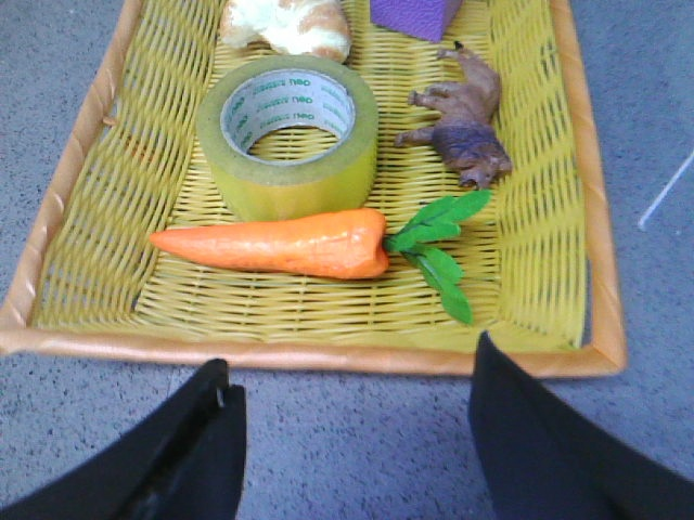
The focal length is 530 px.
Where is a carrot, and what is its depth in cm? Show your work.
Pixel: (338, 244)
Endpoints: (183, 257), (382, 241)
Span in the image = √((382 − 183)² + (257 − 241)²) = 200 px
Actual span ≈ 11.6 cm
Depth = focal length × actual span ÷ span in the image = 530 × 11.6 ÷ 200 = 30.7 cm
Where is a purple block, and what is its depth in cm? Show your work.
Pixel: (420, 18)
Endpoints: (371, 21), (450, 21)
Span in the image = 450 − 371 = 79 px
Actual span ≈ 6.3 cm
Depth = focal length × actual span ÷ span in the image = 530 × 6.3 ÷ 79 = 42.3 cm
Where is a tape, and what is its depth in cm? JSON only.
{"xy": [275, 92], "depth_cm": 35.4}
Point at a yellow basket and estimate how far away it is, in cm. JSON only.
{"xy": [92, 293], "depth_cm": 28.6}
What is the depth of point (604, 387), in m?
0.301
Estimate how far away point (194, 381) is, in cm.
10.0
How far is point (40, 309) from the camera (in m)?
0.256
